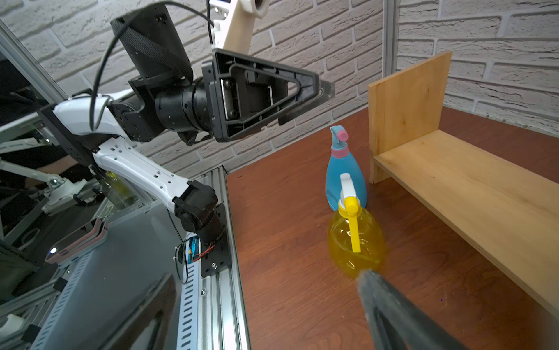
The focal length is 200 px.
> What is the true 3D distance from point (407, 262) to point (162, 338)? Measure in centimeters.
38.1 centimeters
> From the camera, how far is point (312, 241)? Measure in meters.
0.415 meters
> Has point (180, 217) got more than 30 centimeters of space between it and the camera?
yes
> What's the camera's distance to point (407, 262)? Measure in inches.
13.1 inches
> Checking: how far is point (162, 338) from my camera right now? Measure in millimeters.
85 millimeters
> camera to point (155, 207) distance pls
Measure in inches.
28.4 inches
